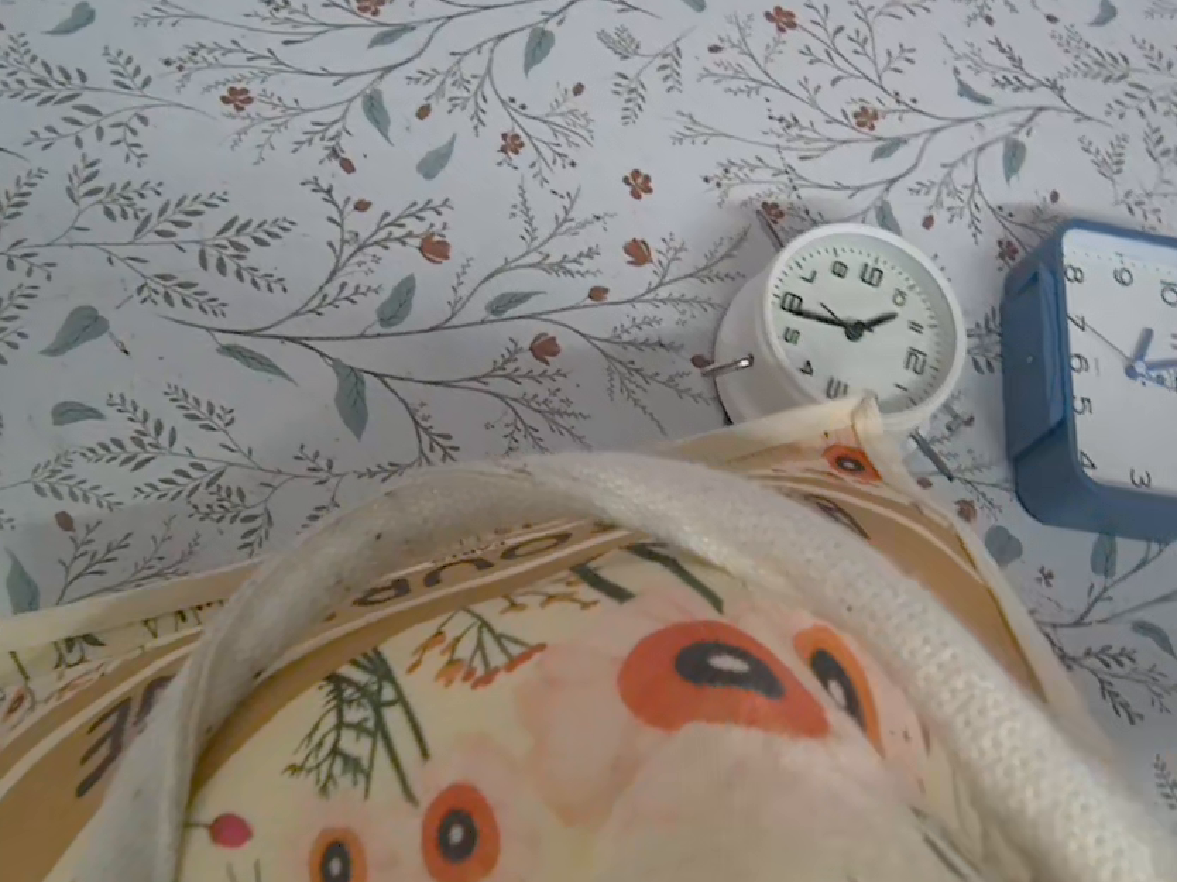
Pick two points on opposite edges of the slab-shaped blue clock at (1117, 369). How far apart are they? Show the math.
True size ≈ 15.3 cm
Edges: (1098, 223), (1139, 537)
Size in pixels = sqrt((1139 - 1098)^2 + (537 - 223)^2) = 317 px
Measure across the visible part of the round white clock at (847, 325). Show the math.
True size ≈ 11.1 cm
Edges: (723, 316), (963, 335)
Size in pixels = sqrt((963 - 723)^2 + (335 - 316)^2) = 241 px
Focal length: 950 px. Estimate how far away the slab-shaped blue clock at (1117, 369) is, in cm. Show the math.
Depth = focal length * true size / size in pixels = 950 * 15.3 / 317 = 45.9 cm
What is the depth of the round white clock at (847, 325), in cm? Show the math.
Depth = focal length * true size / size in pixels = 950 * 11.1 / 241 = 43.8 cm
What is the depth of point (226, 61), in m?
0.48
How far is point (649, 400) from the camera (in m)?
0.46
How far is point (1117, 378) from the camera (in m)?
0.47
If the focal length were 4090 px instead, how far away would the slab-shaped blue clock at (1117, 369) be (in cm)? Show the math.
Depth = focal length * true size / size in pixels = 4090 * 15.3 / 317 = 197.4 cm
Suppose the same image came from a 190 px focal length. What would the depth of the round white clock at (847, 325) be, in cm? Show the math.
Depth = focal length * true size / size in pixels = 190 * 11.1 / 241 = 8.8 cm
